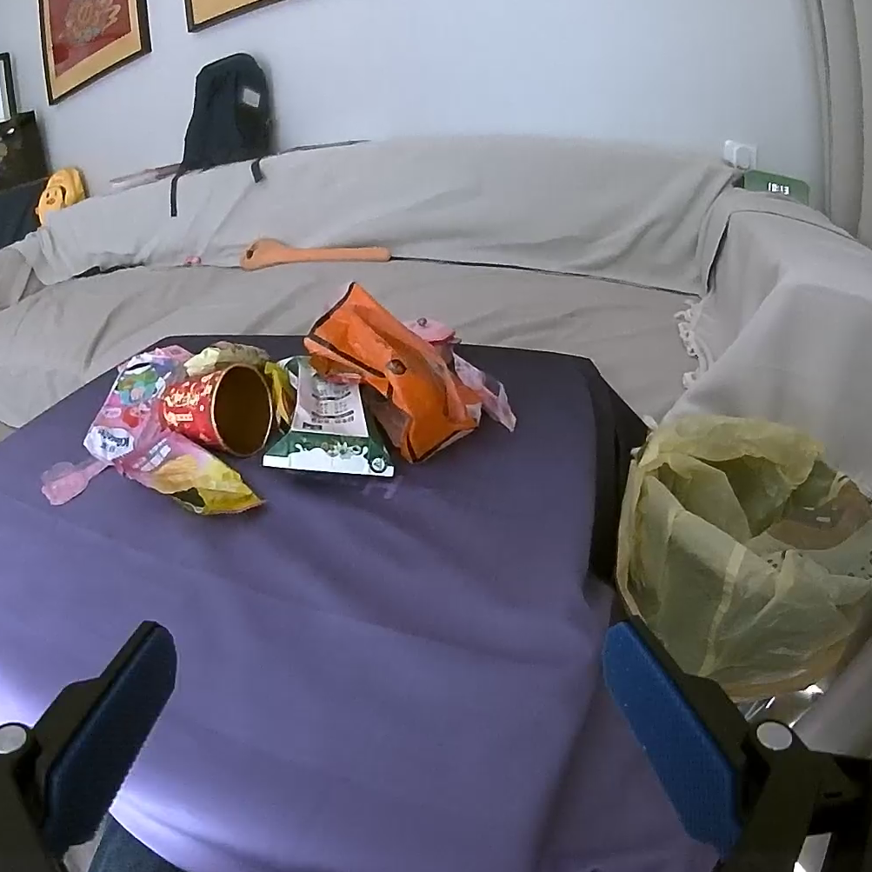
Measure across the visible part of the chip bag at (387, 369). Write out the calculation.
Actual span ≈ 13.1 cm
Edge pixels: (328, 311), (457, 439)
Apparent span = √((457 − 328)² + (439 − 311)²) = 182 px
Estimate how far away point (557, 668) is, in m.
0.235
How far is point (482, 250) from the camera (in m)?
1.045
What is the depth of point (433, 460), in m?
0.395
